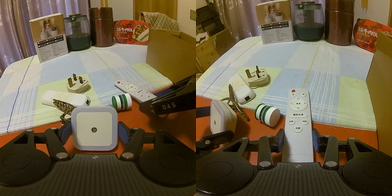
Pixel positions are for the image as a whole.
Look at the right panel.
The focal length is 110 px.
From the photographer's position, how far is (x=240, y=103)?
0.22m

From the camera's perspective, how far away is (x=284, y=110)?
193 mm

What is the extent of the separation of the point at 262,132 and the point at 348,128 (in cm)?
14.3

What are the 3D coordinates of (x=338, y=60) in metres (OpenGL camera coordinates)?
(0.128, 0.110, -0.301)

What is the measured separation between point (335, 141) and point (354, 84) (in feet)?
0.63

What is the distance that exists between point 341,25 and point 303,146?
412 millimetres

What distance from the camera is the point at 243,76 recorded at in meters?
0.29

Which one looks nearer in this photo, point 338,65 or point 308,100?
point 308,100

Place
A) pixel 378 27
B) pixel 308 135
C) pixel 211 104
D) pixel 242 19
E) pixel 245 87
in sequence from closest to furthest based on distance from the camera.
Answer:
pixel 308 135 → pixel 211 104 → pixel 245 87 → pixel 378 27 → pixel 242 19

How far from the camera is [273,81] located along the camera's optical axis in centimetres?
26.1

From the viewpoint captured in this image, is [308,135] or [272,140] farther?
[308,135]

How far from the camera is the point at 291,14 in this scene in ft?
1.14

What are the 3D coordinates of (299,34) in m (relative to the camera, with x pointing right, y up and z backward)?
(0.019, 0.257, -0.402)

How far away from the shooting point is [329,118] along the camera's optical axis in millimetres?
182

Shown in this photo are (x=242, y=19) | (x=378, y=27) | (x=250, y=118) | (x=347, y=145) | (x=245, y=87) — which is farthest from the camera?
(x=242, y=19)

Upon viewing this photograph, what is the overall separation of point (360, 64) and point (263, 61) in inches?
11.67

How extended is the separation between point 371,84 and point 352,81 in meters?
0.05

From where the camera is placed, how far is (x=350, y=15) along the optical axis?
288mm

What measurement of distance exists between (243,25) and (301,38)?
138.1 cm

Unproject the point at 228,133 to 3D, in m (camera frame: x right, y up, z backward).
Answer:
(-0.092, -0.049, -0.135)

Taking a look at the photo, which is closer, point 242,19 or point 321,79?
point 321,79

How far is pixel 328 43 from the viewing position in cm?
39.4

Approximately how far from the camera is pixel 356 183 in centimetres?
3.6
